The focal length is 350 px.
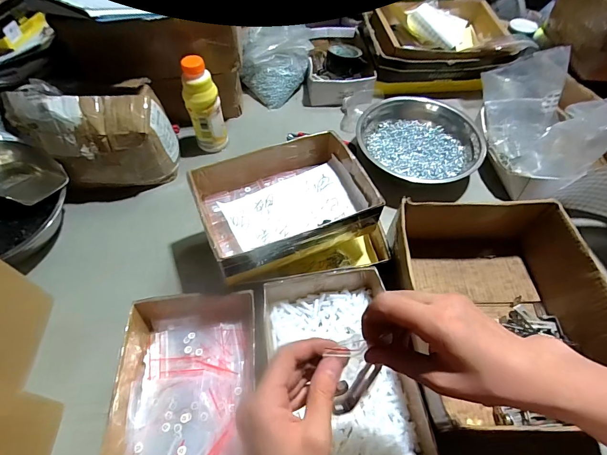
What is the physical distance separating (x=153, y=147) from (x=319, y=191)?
0.315m

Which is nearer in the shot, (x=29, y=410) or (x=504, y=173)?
(x=29, y=410)

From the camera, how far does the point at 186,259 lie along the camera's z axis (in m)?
0.614

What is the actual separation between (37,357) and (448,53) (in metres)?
0.954

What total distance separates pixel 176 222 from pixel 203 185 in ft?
0.419

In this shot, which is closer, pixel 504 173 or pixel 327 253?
pixel 327 253

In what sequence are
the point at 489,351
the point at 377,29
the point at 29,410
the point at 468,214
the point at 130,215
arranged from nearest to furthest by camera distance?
the point at 489,351
the point at 29,410
the point at 468,214
the point at 130,215
the point at 377,29

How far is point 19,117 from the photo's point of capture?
55.0 centimetres

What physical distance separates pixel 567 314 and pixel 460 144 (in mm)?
374

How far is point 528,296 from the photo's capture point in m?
0.568

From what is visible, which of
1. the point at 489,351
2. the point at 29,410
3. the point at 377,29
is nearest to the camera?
the point at 489,351

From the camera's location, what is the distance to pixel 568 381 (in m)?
0.251

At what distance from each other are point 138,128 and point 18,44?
1.237 ft

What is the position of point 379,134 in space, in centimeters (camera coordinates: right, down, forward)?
(16.6, -20.3, 75.9)

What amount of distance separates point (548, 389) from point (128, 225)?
645mm

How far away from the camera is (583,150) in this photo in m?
0.604

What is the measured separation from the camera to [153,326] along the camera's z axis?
51.5cm

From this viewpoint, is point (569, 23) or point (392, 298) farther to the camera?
point (569, 23)

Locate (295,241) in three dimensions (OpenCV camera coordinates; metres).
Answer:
(-0.011, 0.019, 0.475)

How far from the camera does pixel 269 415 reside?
0.248m

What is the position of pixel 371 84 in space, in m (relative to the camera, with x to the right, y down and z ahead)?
(0.156, -0.332, 0.807)

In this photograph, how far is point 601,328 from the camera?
0.455 metres

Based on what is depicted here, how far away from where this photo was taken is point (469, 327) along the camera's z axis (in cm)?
25.3
